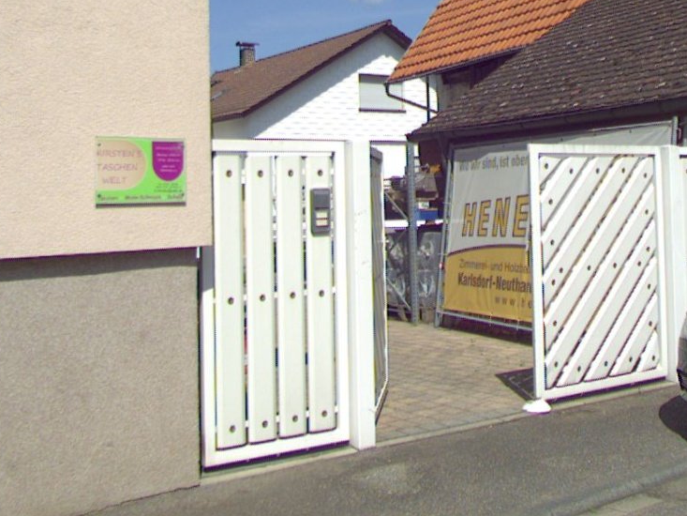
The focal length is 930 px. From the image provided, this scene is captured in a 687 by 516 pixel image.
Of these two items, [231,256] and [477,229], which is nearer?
[231,256]

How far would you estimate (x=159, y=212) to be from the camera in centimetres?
481

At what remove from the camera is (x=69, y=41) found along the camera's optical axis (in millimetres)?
4491

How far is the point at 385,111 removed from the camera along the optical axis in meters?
32.3

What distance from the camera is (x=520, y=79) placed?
34.8 ft

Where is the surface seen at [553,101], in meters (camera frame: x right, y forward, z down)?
(2.10, 9.05, -1.49)

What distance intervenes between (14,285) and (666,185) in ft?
15.9

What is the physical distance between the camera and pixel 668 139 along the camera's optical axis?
24.2 ft

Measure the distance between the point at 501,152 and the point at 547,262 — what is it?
3.19 meters

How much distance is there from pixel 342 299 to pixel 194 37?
739 cm

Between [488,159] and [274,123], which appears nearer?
[488,159]

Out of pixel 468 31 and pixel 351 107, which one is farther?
pixel 351 107

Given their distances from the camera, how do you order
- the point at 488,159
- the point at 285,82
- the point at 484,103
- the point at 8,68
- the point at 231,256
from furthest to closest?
1. the point at 285,82
2. the point at 484,103
3. the point at 488,159
4. the point at 231,256
5. the point at 8,68

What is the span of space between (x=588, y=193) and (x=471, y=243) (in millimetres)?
3304

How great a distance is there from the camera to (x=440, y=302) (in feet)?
33.9

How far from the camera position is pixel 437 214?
10.8 m

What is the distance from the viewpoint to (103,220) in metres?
4.66

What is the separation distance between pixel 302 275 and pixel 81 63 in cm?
172

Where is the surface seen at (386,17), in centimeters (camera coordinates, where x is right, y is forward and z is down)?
(151, 3140, -796)

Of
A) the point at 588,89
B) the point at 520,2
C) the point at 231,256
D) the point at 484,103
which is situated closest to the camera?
the point at 231,256

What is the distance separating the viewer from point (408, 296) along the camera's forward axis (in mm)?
11123

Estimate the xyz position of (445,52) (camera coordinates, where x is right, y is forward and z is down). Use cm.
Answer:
(223, 1976, -429)

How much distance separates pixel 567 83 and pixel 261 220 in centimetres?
512
